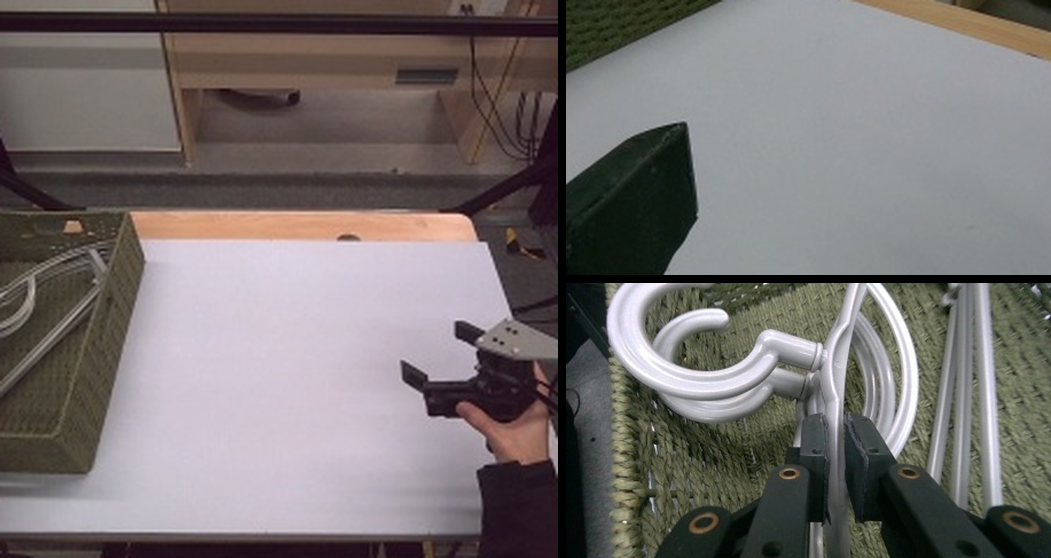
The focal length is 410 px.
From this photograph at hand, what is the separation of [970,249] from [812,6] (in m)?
0.356

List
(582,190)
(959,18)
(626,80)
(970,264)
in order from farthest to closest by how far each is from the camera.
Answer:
1. (959,18)
2. (626,80)
3. (970,264)
4. (582,190)

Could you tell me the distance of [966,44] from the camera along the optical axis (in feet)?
1.344

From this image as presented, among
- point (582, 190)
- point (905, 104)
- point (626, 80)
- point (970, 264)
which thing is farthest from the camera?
point (626, 80)

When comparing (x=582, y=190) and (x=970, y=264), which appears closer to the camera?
(x=582, y=190)

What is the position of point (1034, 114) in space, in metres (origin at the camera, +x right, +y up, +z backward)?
(0.189, 0.019, -0.324)

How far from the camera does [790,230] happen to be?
0.896 feet

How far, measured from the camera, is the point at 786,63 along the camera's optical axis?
415 millimetres

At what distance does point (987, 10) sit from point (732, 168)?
159.6 cm

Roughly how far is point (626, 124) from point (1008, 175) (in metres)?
0.314

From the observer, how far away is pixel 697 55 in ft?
1.453

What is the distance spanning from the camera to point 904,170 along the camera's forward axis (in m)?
0.298

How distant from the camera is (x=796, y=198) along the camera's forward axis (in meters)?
0.291

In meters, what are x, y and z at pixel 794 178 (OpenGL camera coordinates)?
(-0.009, -0.030, -0.305)

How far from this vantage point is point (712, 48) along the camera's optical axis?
451mm

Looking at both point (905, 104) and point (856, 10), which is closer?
point (905, 104)

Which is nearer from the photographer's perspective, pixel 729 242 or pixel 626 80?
pixel 729 242

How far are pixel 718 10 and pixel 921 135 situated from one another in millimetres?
320

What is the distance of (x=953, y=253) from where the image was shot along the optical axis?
0.809ft

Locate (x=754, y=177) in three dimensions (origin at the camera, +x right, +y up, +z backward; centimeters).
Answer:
(-3.8, -2.9, -31.0)

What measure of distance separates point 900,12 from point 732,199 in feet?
1.068

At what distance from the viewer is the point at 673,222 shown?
0.086 metres

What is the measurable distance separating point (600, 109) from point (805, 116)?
0.188 m
